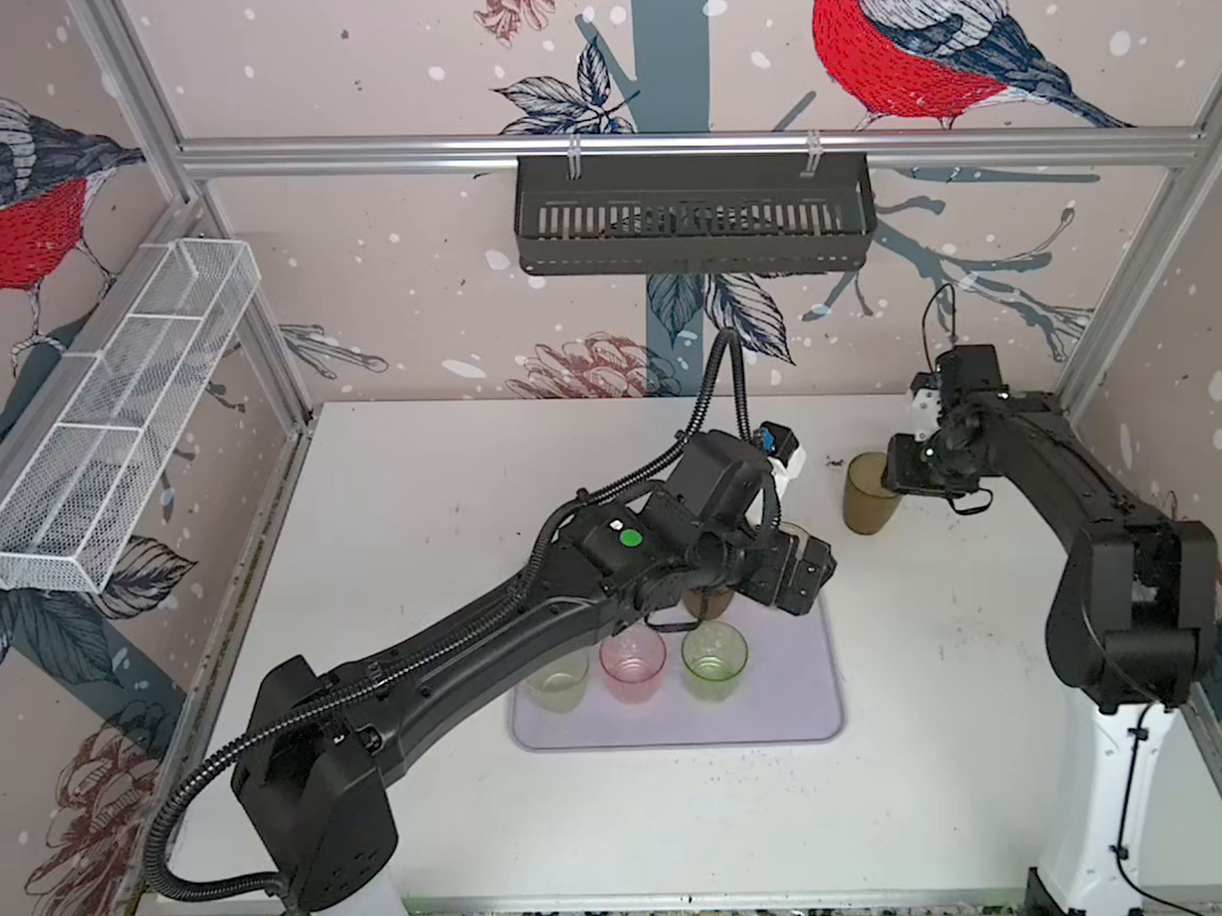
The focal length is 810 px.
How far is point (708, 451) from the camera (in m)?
0.580
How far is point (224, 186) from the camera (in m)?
0.988
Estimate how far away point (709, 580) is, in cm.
63.6
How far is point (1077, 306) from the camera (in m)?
1.142
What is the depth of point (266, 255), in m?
1.063
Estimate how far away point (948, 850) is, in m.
0.829
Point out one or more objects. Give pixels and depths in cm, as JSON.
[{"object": "white wire mesh shelf", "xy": [73, 502], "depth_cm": 72.4}, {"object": "black hanging wire basket", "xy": [811, 213], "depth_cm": 95.2}, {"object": "aluminium frame top rail", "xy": [202, 153], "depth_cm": 93.5}]
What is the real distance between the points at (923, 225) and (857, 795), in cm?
70.3
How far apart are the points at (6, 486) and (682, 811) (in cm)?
69.1
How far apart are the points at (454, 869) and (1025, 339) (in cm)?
103.5
